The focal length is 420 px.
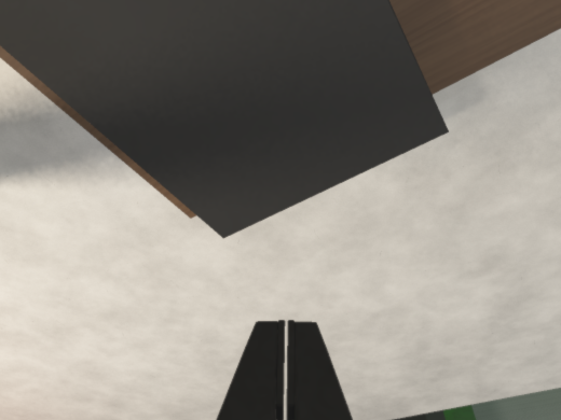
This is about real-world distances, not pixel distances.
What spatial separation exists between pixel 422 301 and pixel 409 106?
28.7cm

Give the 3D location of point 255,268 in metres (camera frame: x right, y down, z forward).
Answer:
(-0.026, 0.060, 0.434)

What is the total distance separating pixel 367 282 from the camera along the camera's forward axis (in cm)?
45.4

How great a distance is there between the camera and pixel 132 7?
8.63 inches

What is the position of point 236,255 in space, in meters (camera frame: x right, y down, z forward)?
(-0.043, 0.045, 0.418)

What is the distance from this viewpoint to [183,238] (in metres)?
0.399

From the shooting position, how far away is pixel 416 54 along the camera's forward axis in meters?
0.272

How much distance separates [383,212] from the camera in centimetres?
37.7

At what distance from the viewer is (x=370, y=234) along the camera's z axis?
398mm

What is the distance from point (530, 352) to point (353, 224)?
378mm

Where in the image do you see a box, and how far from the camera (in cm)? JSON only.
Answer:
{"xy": [209, 45], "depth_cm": 23.4}

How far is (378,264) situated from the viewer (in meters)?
0.431

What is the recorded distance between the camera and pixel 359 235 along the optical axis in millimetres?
399
